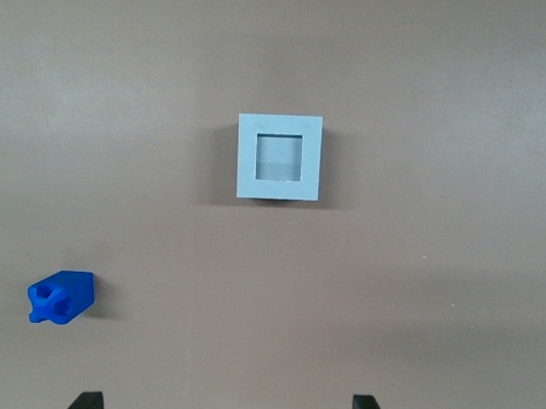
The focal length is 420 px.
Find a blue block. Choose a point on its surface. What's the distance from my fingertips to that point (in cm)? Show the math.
Where the fingertips would meet: pixel (235, 393), depth ≈ 15.5 cm
Blue block: pixel (277, 144), depth ≈ 46.6 cm
Ahead = object depth - fingertip depth = 46.6 - 15.5 = 31.1 cm
Right of the fingertips ≈ 2.6 cm
Down from the fingertips ≈ -17.0 cm
Total distance = √(ahead² + right² + down²) = √(31.1² + 2.6² + (-17.0)²) = 35.5 cm
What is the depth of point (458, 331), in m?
0.570
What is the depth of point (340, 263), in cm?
55.7
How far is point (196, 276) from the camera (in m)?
0.565
